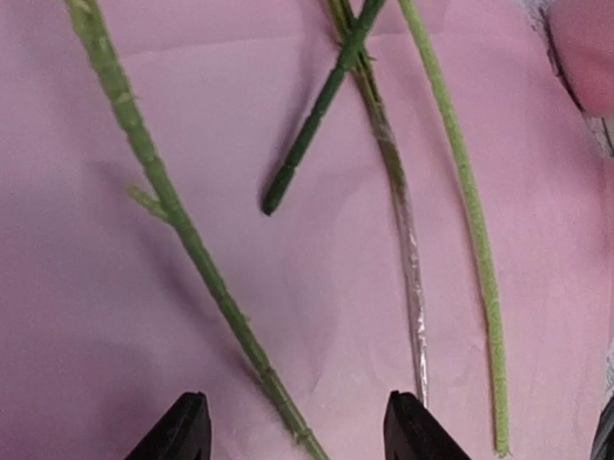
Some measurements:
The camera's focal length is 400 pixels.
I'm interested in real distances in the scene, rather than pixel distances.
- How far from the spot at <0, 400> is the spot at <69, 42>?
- 101 millimeters
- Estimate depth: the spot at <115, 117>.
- 99 millimeters
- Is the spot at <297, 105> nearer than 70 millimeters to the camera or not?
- no
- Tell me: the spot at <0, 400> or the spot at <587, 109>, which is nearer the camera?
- the spot at <0, 400>
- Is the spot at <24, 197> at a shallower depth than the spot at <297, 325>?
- yes
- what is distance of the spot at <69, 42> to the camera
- 92 millimeters
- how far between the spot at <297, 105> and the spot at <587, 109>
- 313 millimeters
